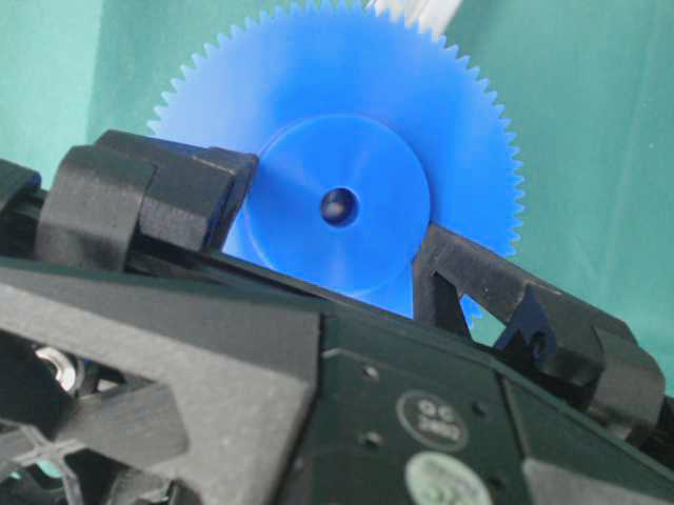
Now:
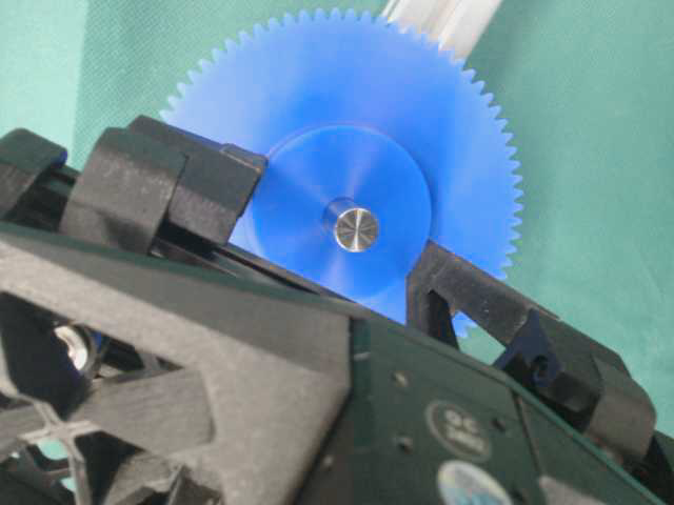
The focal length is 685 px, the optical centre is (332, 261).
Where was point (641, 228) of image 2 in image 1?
[554, 237]
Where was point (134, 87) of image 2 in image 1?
[137, 93]
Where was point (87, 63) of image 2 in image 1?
[99, 71]
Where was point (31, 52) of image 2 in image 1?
[50, 57]
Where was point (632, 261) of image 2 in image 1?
[546, 264]
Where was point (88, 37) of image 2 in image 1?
[101, 49]
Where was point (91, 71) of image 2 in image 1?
[101, 77]
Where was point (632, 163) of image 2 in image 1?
[547, 183]
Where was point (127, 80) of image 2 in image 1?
[132, 87]
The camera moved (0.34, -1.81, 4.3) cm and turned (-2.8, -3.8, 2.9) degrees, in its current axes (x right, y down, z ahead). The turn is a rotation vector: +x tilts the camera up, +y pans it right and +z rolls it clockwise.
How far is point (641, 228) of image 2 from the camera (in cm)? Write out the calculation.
Match in image 1: (554, 237)
Lens distortion: small
With the camera's turn undone = (554, 237) rotated by (2.8, 3.8, -2.9) degrees = (604, 190)
Shift in y = 190 − 228 = -38 px
Pixels from centre = 190 − 261 = -71 px
Depth = (focal length × move down − pixels from centre × move ahead) / shift = (685 × (-1.81) − (-71) × 4.3) / (-38) = (-1239.85 − (-305.3)) / (-38) = -934.55 / (-38) = 24.6 cm
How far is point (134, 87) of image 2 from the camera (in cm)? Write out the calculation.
Match in image 1: (137, 93)
Lens distortion: small
With the camera's turn undone = (137, 93) rotated by (2.8, 3.8, -2.9) degrees = (174, 69)
Shift in x = 174 − 134 = 40 px
Pixels from centre = 174 − 332 = -158 px
Depth = (focal length × move right − pixels from centre × move ahead) / shift = (685 × 0.34 − (-158) × 4.3) / 40 = (232.9 − (-679.4)) / 40 = 912.3 / 40 = 22.8 cm
